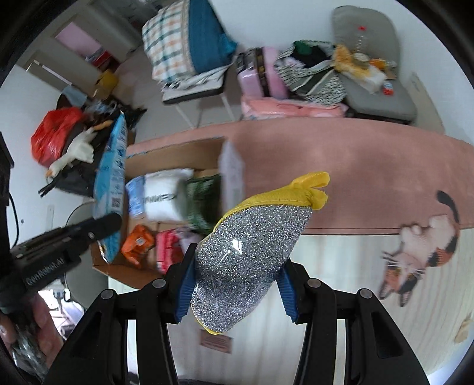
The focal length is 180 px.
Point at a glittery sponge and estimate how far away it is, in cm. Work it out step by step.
Location: (251, 251)
Edge pixels: (219, 220), (284, 263)
Size in the image = sqrt((284 - 219)^2 + (263 - 220)^2) = 78 px
Physical size ≈ 4.7 cm
Depth = focal length * physical size / size in the image = 180 * 4.7 / 78 = 10.8 cm
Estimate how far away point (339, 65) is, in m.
0.592
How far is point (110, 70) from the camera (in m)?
2.704
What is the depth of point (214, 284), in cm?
10.5
